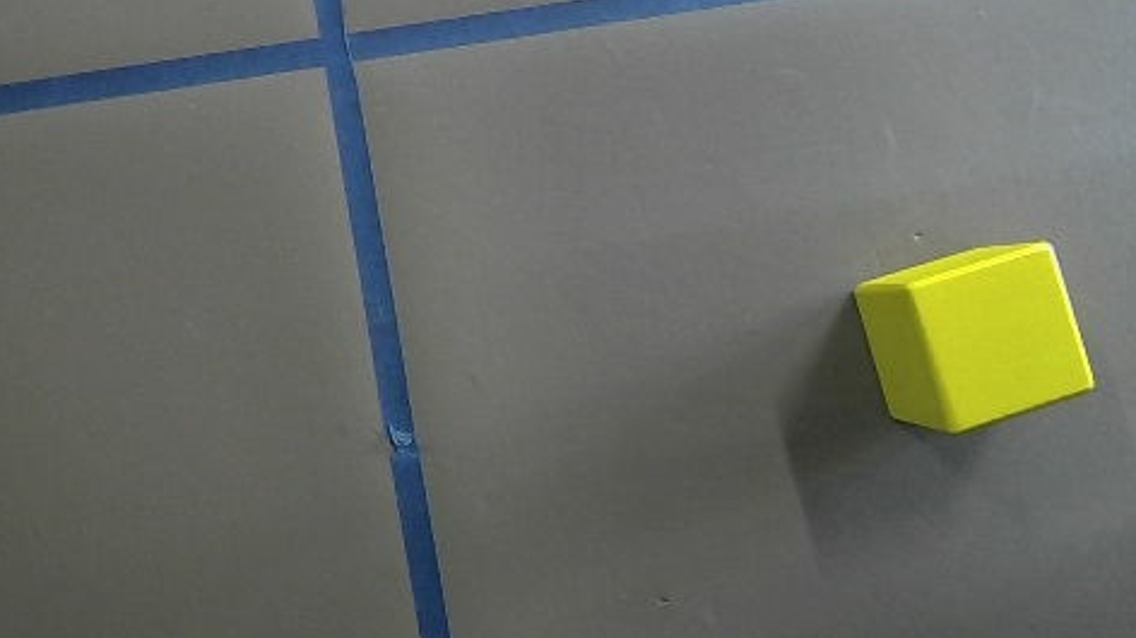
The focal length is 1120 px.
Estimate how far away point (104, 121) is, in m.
0.370
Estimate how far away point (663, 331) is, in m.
0.386
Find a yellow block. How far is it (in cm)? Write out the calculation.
Position in the image: (975, 338)
Edge pixels: (874, 369), (1072, 308)
Apparent span = √((1072 - 874)² + (369 - 308)²) = 207 px
Real span ≈ 6.7 cm
Distance = focal length · real span / apparent span = 1120 · 6.7 / 207 = 36.3 cm
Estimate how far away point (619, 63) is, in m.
0.390
